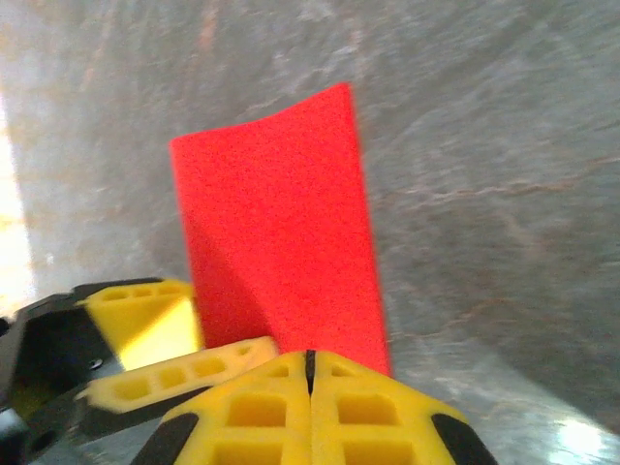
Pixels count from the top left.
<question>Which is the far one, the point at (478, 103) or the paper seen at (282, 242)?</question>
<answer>the paper seen at (282, 242)</answer>
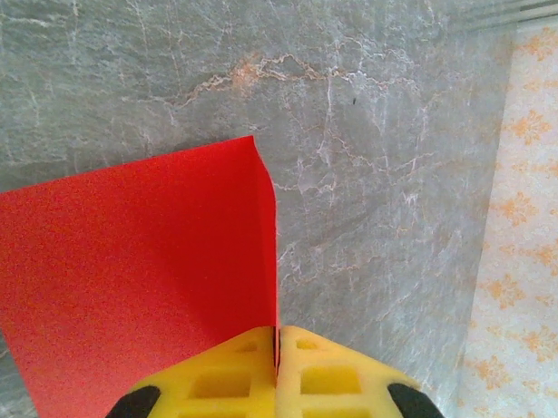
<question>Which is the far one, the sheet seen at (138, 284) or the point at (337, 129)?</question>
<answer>the point at (337, 129)</answer>
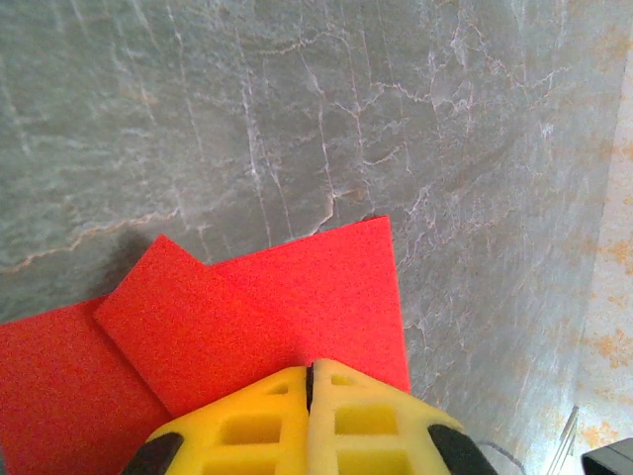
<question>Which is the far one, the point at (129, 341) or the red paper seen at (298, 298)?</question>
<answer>the red paper seen at (298, 298)</answer>
